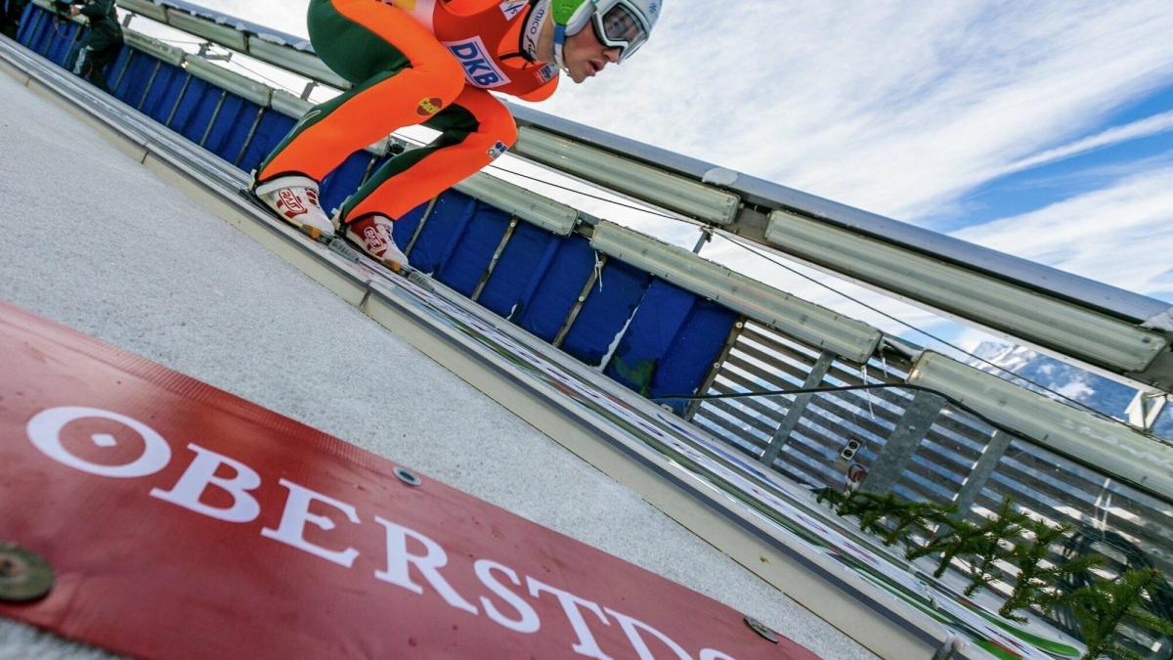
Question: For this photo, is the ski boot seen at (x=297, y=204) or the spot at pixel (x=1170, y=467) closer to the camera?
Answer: The ski boot seen at (x=297, y=204) is closer to the camera.

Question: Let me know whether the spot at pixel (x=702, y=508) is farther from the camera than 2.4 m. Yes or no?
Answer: no

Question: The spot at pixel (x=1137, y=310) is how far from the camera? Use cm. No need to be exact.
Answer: Somewhere near 232 cm.

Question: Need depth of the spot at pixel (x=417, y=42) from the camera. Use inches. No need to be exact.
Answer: Around 74 in.

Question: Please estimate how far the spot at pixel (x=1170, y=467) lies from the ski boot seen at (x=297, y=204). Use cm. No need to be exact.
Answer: The distance is about 328 cm.

